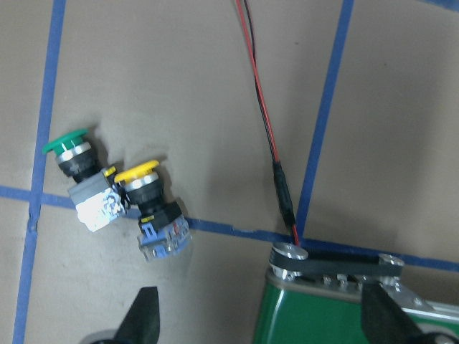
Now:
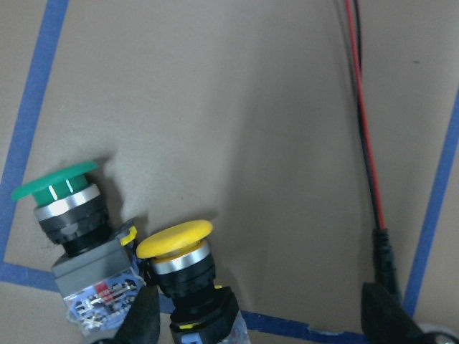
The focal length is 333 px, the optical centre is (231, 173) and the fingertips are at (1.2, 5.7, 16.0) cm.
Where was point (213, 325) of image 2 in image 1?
[159, 218]
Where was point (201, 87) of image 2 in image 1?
[148, 75]
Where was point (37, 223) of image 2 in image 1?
[58, 167]
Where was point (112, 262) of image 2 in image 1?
[100, 185]
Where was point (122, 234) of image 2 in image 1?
[104, 169]
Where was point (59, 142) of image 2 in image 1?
[66, 118]
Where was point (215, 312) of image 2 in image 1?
[160, 211]
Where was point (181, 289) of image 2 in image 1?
[140, 199]
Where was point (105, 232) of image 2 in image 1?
[96, 169]
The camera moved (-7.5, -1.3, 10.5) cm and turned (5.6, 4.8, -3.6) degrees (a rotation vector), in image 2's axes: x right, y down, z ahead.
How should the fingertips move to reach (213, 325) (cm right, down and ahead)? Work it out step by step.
Match in image 1: (159, 218)
Lens distortion: small
With the camera's turn undone = (159, 218) rotated by (-5.6, -4.8, 3.6) degrees = (124, 247)
Parallax in x = 124 - 213 = -89 px
Pixels from centre = 124 - 231 = -107 px
Depth = (focal length * move right - pixels from centre * move ahead) / parallax = (333 * (-7.5) - (-107) * 10.5) / (-89) = (-2497.5 - (-1123.5)) / (-89) = -1374 / (-89) = 15.4 cm
Right of the camera = (x - centre x) * depth / focal length = (213 - 231) * 15.4 / 333 = -0.8 cm
Down from the camera = (y - centre y) * depth / focal length = (325 - 173) * 15.4 / 333 = 7.0 cm
From the fingertips = (right, down, depth) - fingertips = (-0.8, 7.0, 15.4) - (1.2, 5.7, 16.0) = (-2.0, 1.3, -0.6) cm
Between the fingers? maybe
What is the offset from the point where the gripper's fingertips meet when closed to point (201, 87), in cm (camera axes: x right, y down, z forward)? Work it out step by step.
Match in image 1: (148, 75)
Lens distortion: small
With the camera's turn undone = (148, 75) rotated by (-5.6, -4.8, 3.6) degrees = (125, 102)
Parallax in x = 125 - 201 = -76 px
Pixels from centre = 125 - 231 = -106 px
Depth = (focal length * move right - pixels from centre * move ahead) / parallax = (333 * (-7.5) - (-106) * 10.5) / (-76) = (-2497.5 - (-1113)) / (-76) = -1384.5 / (-76) = 18.2 cm
Right of the camera = (x - centre x) * depth / focal length = (201 - 231) * 18.2 / 333 = -1.6 cm
Down from the camera = (y - centre y) * depth / focal length = (87 - 173) * 18.2 / 333 = -4.7 cm
From the fingertips = (right, down, depth) - fingertips = (-1.6, -4.7, 18.2) - (1.2, 5.7, 16.0) = (-2.8, -10.4, 2.2) cm
Between the fingers? no
